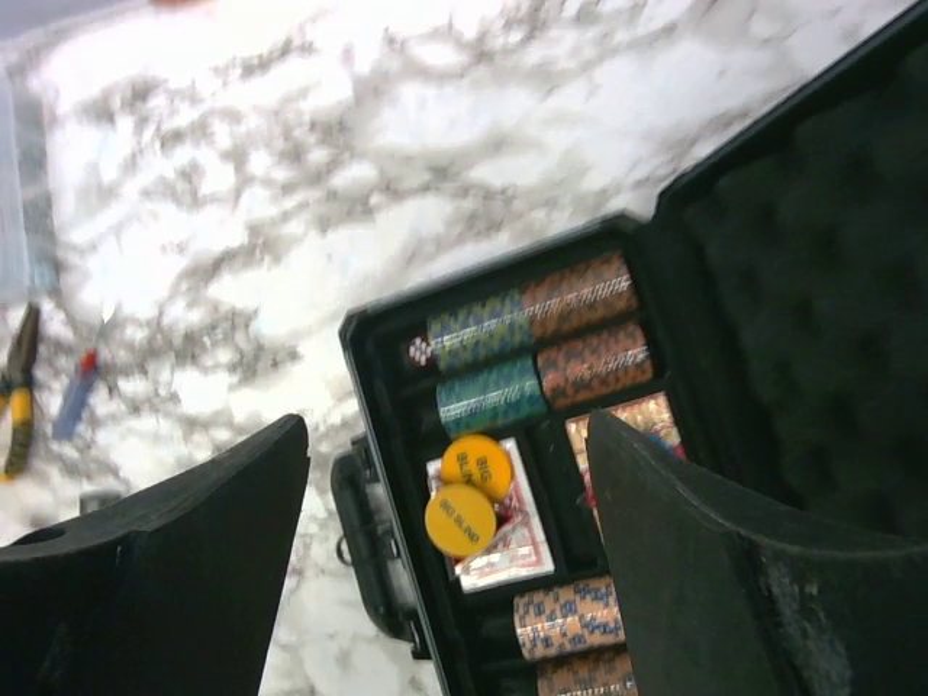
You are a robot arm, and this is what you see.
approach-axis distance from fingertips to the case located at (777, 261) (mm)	138
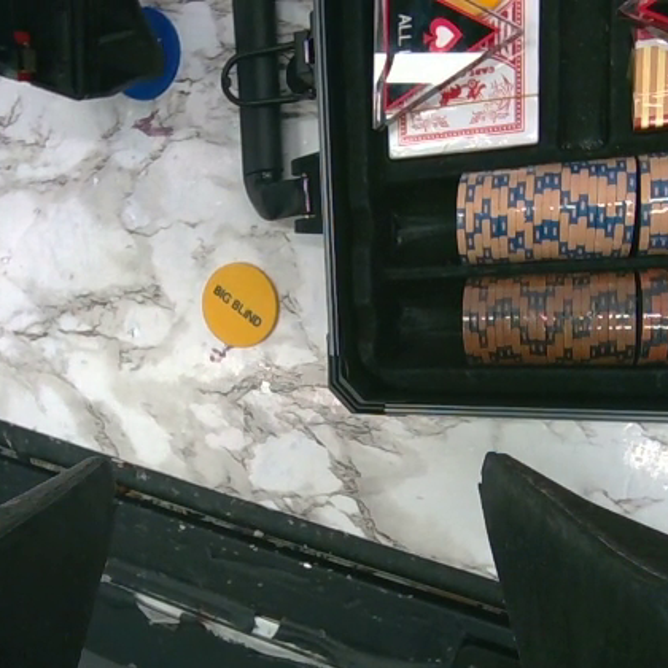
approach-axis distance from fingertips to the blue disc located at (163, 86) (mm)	276
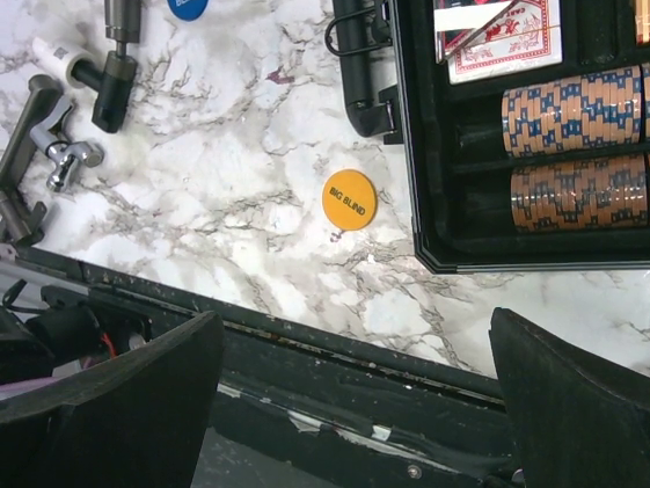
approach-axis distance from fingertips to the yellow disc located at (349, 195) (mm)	187
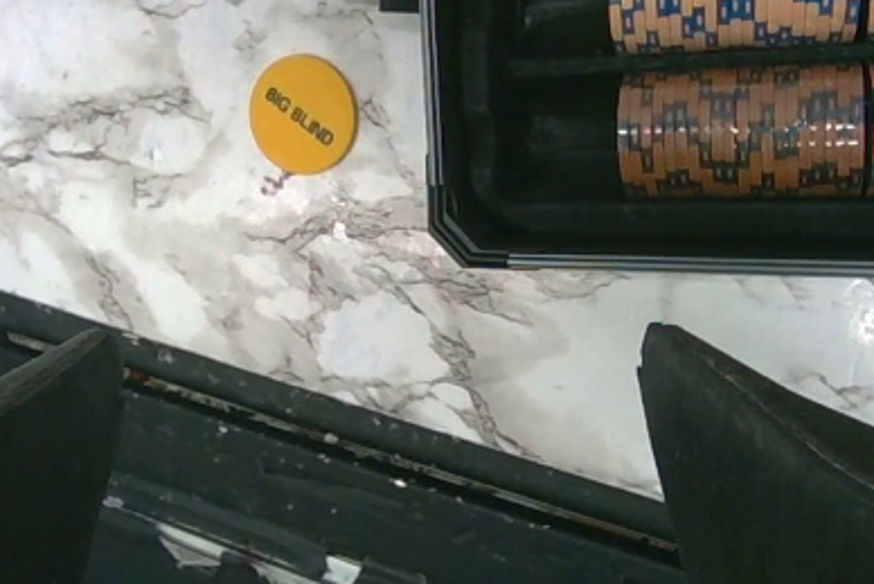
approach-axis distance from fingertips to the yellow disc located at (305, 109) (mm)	184
